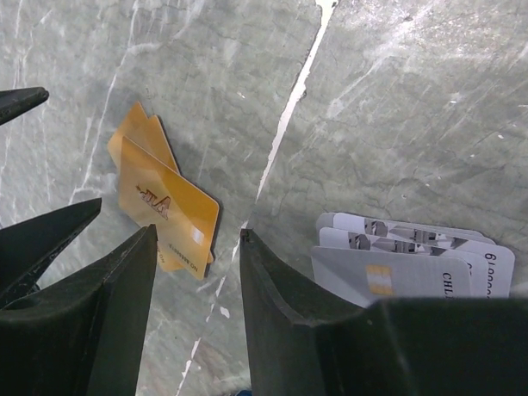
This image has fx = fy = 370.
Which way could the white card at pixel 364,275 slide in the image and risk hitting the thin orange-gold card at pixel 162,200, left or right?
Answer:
Left
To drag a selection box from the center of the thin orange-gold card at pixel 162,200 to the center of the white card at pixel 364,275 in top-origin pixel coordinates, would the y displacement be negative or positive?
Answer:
Positive
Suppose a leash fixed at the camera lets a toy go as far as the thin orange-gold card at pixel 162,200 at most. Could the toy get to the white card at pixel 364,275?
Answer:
Yes
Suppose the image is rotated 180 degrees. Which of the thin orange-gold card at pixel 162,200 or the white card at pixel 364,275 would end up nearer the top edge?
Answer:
The white card
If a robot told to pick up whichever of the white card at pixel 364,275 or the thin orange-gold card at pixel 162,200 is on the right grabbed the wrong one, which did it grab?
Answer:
The thin orange-gold card
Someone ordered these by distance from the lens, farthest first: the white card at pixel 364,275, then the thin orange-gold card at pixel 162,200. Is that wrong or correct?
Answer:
Wrong
